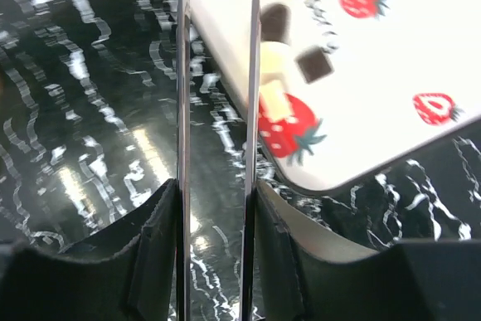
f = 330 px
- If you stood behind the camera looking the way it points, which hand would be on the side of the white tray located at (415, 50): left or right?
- right
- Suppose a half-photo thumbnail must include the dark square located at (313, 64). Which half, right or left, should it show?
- right
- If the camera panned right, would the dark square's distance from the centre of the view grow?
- no
